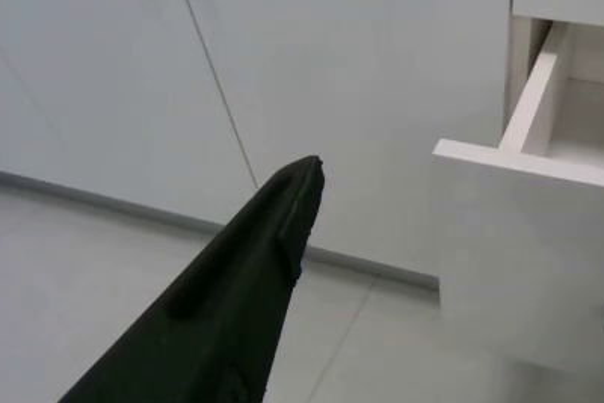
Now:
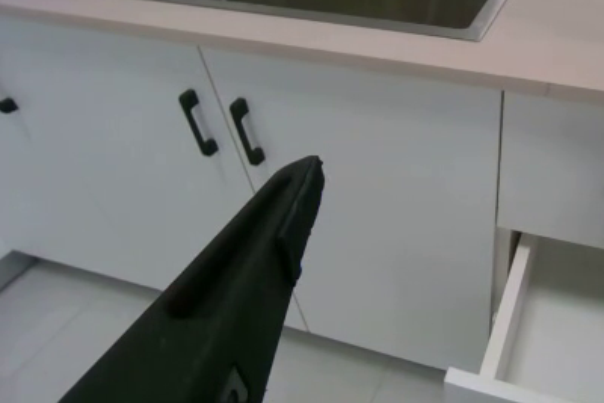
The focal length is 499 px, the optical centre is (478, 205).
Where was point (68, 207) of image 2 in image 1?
out of view
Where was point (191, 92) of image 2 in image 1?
out of view
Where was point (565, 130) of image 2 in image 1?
out of view
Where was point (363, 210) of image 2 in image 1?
[329, 11]
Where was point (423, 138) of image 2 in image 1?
out of view
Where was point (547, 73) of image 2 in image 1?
out of view
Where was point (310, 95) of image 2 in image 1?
out of view
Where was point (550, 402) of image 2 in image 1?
[603, 170]
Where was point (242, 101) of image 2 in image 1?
out of view
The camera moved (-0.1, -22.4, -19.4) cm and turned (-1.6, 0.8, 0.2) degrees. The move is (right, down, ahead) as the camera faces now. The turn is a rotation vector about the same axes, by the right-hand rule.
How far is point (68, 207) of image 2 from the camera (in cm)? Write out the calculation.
Match in image 1: out of view, so can't triangulate
Estimated depth ≈ 92.5 cm
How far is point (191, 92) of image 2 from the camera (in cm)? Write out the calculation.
Match in image 1: out of view, so can't triangulate
Estimated depth ≈ 64.5 cm
